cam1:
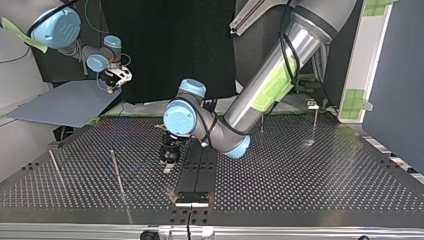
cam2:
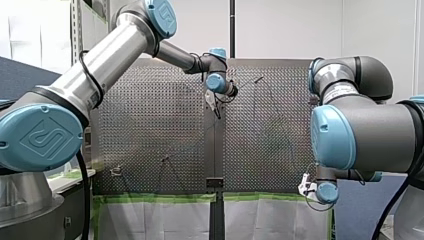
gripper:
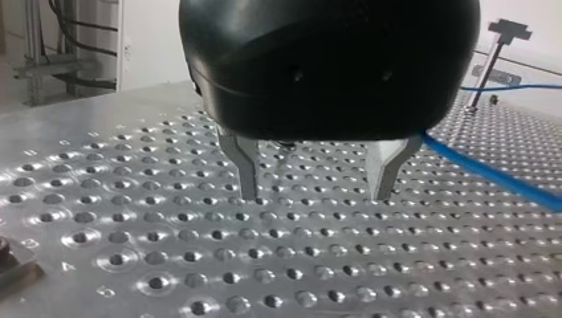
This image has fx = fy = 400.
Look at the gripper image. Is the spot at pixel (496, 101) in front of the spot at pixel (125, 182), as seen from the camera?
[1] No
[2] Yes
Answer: [1]
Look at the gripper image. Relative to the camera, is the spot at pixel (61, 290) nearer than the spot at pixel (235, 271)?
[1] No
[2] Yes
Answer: [2]
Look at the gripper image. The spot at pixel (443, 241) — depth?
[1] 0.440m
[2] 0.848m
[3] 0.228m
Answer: [3]
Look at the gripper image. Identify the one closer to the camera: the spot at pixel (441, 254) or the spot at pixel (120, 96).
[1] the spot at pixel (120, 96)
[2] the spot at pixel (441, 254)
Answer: [2]
